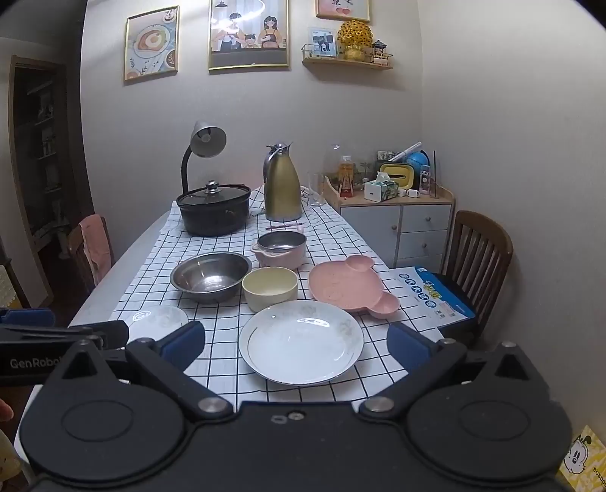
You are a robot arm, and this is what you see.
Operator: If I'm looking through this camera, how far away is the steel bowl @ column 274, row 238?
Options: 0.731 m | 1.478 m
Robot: 0.731 m
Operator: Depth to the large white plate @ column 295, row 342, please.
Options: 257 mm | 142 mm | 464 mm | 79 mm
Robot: 464 mm
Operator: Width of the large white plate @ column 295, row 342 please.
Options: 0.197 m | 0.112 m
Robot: 0.197 m
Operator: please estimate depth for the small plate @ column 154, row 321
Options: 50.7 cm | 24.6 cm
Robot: 50.7 cm
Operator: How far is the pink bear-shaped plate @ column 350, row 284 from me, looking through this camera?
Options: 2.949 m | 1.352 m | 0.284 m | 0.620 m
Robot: 0.620 m
